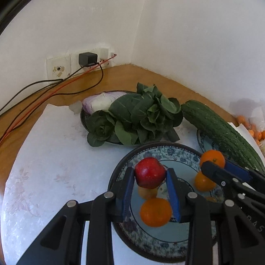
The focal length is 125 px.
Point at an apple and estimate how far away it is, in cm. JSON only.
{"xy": [150, 172], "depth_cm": 10.9}
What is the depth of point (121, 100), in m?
0.167
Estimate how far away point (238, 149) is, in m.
0.193
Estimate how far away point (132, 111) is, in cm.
17.1
